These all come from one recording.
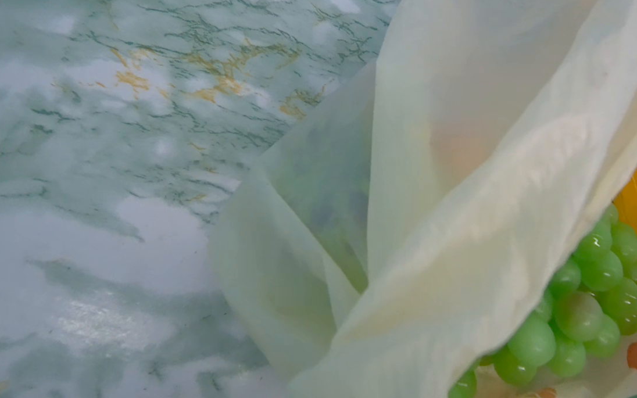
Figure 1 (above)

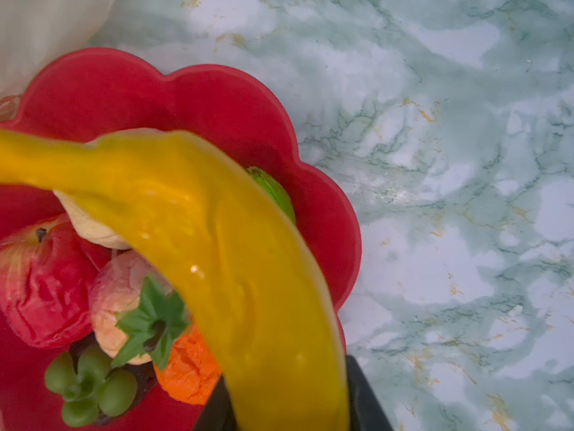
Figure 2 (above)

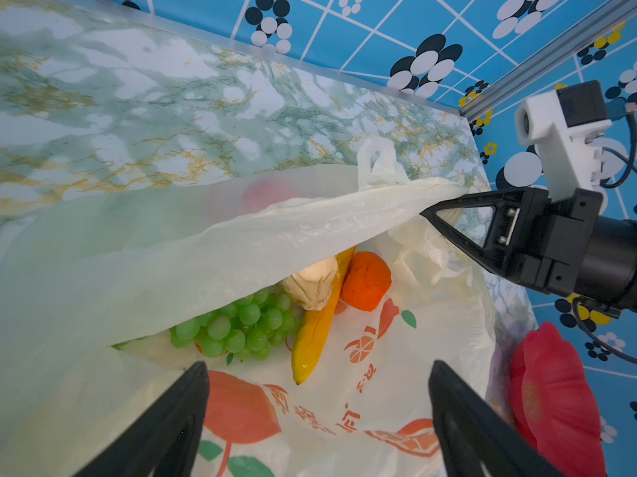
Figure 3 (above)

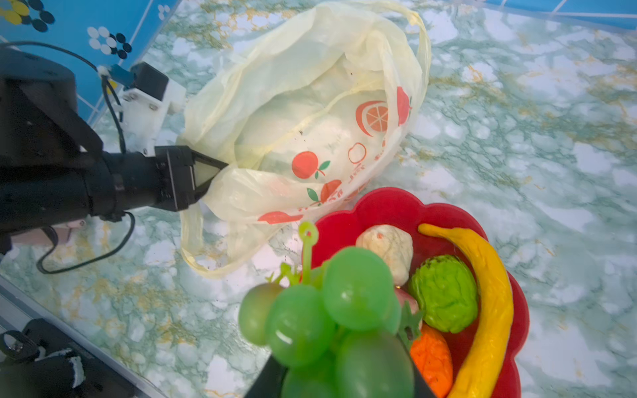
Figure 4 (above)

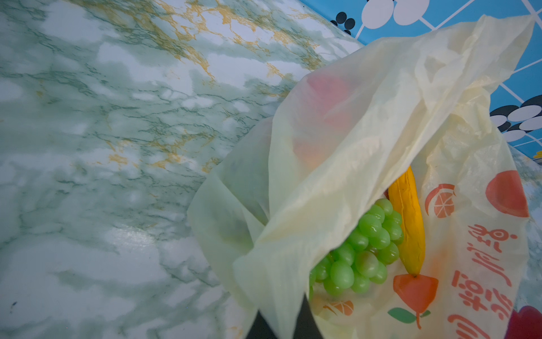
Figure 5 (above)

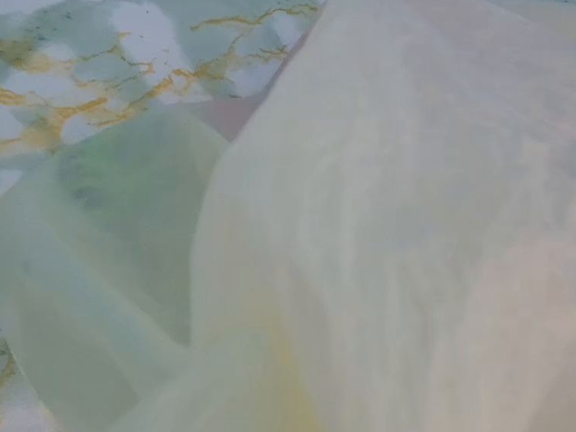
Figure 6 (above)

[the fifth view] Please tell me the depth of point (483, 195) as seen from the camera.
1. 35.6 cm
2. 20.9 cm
2.
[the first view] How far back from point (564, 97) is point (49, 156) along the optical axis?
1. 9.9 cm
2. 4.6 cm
1.
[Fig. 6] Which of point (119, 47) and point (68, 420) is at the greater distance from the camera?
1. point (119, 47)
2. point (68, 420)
1.
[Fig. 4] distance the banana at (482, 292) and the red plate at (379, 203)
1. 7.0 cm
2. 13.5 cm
2.
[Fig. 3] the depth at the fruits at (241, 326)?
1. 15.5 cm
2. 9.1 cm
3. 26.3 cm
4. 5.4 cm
3.
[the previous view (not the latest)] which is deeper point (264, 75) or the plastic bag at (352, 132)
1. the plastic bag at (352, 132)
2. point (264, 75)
2.
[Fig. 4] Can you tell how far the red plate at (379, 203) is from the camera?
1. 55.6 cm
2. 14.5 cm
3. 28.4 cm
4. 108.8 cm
3.
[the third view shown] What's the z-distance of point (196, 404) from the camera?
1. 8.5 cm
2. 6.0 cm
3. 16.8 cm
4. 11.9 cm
1.
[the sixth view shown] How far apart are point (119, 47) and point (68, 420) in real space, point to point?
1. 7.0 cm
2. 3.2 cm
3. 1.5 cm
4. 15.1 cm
4.
